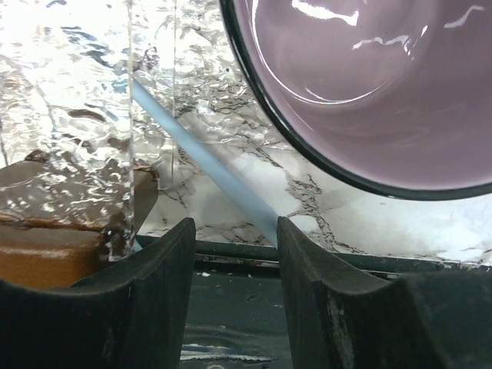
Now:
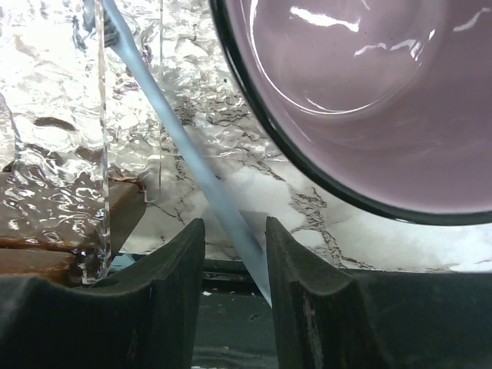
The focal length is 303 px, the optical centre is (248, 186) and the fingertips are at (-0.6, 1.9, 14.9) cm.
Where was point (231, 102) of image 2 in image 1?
[232, 91]
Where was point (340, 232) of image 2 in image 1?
[333, 218]
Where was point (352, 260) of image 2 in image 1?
[344, 245]
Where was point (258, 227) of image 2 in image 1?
[257, 212]
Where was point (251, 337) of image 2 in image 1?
[247, 317]
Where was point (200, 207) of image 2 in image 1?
[201, 191]
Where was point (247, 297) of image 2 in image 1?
[244, 278]
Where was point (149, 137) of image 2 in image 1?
[163, 128]
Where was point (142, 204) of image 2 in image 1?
[155, 192]
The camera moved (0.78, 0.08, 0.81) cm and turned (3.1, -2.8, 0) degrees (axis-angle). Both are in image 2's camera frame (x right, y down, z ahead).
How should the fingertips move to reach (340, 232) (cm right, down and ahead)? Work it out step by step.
Match in image 1: (333, 218)
Lens distortion: small
Without the rotation = (333, 218) rotated by (-3.1, 2.8, 0) degrees = (350, 235)
Parallax in x = 350 − 340 = 10 px
Pixels from centre = 350 − 248 = 102 px
Depth = (focal length × move right − pixels from centre × move ahead) / parallax = (303 × 0.78 − 102 × 0.81) / 10 = (236.34 − 82.62) / 10 = 153.72 / 10 = 15.4 cm
Right of the camera = (x − centre x) × depth / focal length = (340 − 248) × 15.4 / 303 = 4.7 cm
Down from the camera = (y − centre y) × depth / focal length = (232 − 186) × 15.4 / 303 = 2.3 cm
From the fingertips = (right, down, depth) − fingertips = (4.7, 2.3, 15.4) − (-0.6, 1.9, 14.9) = (5.3, 0.4, 0.5) cm
Between the fingers? no
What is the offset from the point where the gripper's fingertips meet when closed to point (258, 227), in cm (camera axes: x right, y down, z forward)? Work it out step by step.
Match in image 1: (257, 212)
Lens distortion: small
Without the rotation = (257, 212) rotated by (-3.1, 2.8, 0) degrees = (272, 229)
Parallax in x = 272 − 258 = 14 px
Pixels from centre = 272 − 248 = 24 px
Depth = (focal length × move right − pixels from centre × move ahead) / parallax = (303 × 0.78 − 24 × 0.81) / 14 = (236.34 − 19.44) / 14 = 216.9 / 14 = 15.5 cm
Right of the camera = (x − centre x) × depth / focal length = (258 − 248) × 15.5 / 303 = 0.5 cm
Down from the camera = (y − centre y) × depth / focal length = (227 − 186) × 15.5 / 303 = 2.1 cm
From the fingertips = (right, down, depth) − fingertips = (0.5, 2.1, 15.5) − (-0.6, 1.9, 14.9) = (1.1, 0.2, 0.6) cm
Between the fingers? yes
